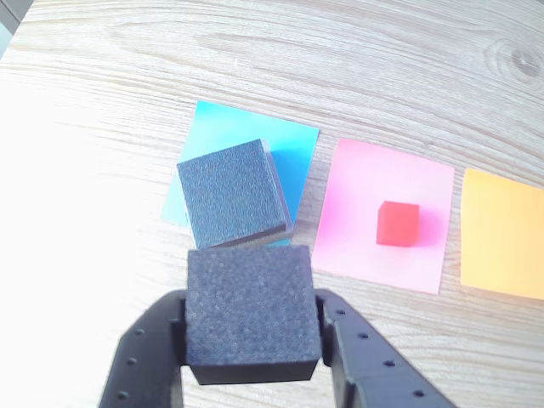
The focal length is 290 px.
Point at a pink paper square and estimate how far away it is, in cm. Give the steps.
Pixel: (366, 247)
Opposite edges: (373, 281), (400, 152)
Apparent span = √((400 - 373)² + (281 - 152)²) = 132 px
True span ≈ 14.2 cm
Distance from the camera = focal length · true span / apparent span = 290 · 14.2 / 132 = 31.2 cm
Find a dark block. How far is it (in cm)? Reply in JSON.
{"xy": [247, 298], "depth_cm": 11.0}
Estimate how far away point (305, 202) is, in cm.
31.3
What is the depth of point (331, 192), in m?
0.315
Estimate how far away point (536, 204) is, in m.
0.307
